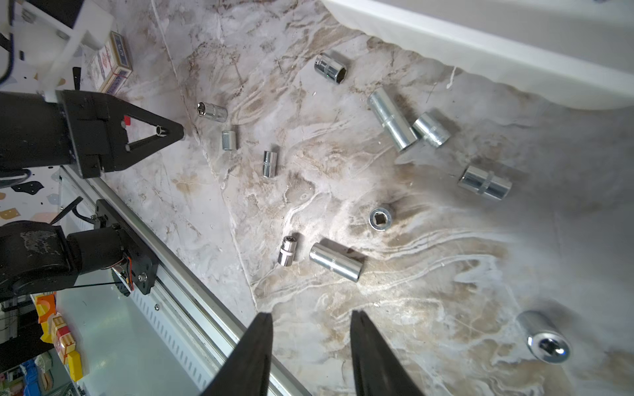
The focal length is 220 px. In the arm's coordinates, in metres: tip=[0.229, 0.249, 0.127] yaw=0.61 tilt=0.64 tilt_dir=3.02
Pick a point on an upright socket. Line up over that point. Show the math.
Upright socket: at (381, 219)
Going straight down, the gripper lands at: (376, 253)
Error right in the image ~ 0.008 m
Error up in the image ~ 0.030 m
Image right, in the arm's axes = (cos(yaw), sin(yaw)) = (cos(0.61), sin(0.61)) = (0.820, 0.573)
Image up, in the arm's axes = (-sin(yaw), cos(yaw)) = (-0.573, 0.820)
Move = error right * image right + error up * image up = 0.008 * (0.820, 0.573) + 0.030 * (-0.573, 0.820) = (-0.011, 0.029) m
Goal = tip + move = (0.229, 0.249) + (-0.011, 0.029) = (0.218, 0.278) m
Distance to move = sqrt((-0.011)**2 + 0.029**2) = 0.031 m
Lined up already (within 0.02 m)? 0.031 >= 0.02, so no
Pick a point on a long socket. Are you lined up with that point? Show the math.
Long socket: at (336, 261)
Going straight down, the gripper lands at: (376, 253)
Error right in the image ~ -0.031 m
Error up in the image ~ -0.008 m
Image right, in the arm's axes = (cos(yaw), sin(yaw)) = (cos(0.61), sin(0.61)) = (0.820, 0.573)
Image up, in the arm's axes = (-sin(yaw), cos(yaw)) = (-0.573, 0.820)
Move = error right * image right + error up * image up = -0.031 * (0.820, 0.573) + (-0.008) * (-0.573, 0.820) = (-0.021, -0.024) m
Goal = tip + move = (0.229, 0.249) + (-0.021, -0.024) = (0.208, 0.225) m
Distance to move = sqrt((-0.021)**2 + (-0.024)**2) = 0.032 m
Lined up (within 0.02 m)? 0.032 >= 0.02, so no
